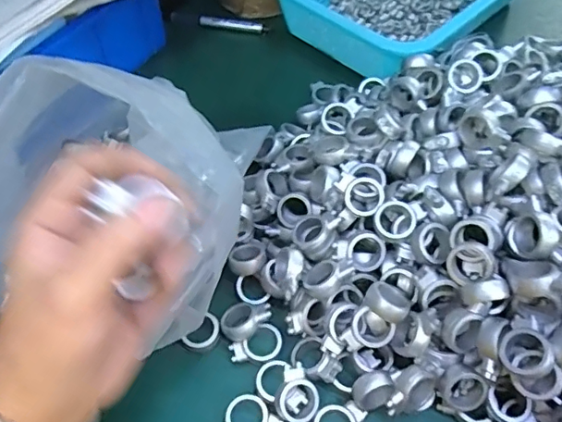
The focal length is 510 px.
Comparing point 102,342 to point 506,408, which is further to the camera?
point 506,408

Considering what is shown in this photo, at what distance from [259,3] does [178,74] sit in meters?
0.113

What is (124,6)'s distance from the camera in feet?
1.443

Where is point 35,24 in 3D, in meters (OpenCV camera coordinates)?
(-0.181, -0.137, 0.377)

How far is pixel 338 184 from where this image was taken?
343 mm

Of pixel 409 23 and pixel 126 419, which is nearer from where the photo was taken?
pixel 126 419

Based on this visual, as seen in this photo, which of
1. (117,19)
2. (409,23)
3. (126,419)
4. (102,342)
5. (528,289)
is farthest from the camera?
(409,23)

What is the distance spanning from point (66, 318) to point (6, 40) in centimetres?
26.4

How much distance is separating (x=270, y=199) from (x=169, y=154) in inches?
4.10

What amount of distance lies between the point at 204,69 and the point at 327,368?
1.055ft

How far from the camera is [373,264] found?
336mm

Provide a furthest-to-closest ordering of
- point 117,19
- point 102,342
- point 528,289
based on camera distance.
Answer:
point 117,19, point 528,289, point 102,342

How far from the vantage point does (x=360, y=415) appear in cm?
31.0

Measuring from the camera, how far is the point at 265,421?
0.307 meters

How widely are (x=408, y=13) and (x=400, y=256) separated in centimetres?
30.1

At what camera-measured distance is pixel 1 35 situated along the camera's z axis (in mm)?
364

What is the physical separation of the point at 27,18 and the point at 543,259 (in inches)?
14.93

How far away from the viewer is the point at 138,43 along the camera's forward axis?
18.76 inches

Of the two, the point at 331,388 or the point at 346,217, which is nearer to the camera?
the point at 331,388

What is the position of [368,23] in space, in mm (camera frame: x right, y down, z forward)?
(88, -188, 516)

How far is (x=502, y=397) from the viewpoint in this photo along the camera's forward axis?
309 millimetres

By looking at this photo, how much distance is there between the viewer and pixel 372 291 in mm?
306

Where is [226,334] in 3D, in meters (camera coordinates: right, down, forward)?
(-0.036, 0.081, 0.338)
